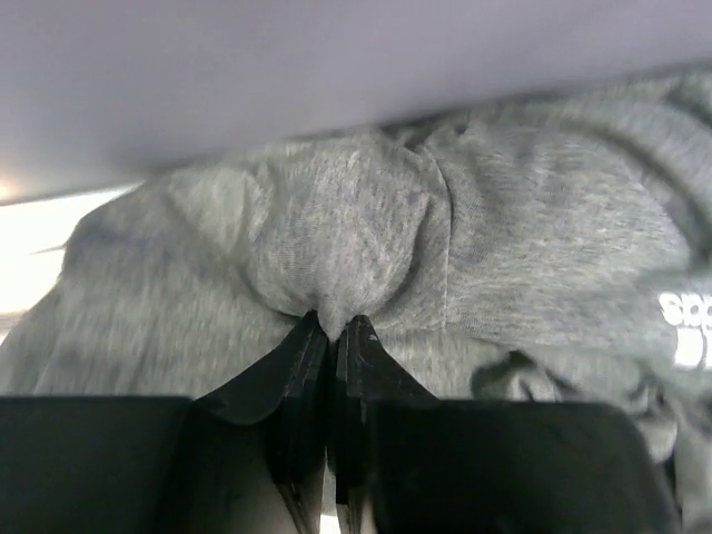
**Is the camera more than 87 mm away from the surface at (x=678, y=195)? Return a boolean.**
true

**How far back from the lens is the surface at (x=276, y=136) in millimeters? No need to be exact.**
164 mm

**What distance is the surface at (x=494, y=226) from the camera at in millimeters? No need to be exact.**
165 mm

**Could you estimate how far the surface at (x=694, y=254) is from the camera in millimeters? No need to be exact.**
174 mm

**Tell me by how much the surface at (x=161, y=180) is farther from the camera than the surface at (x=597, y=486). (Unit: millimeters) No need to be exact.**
132 mm

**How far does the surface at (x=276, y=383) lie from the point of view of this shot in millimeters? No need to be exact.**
84 mm

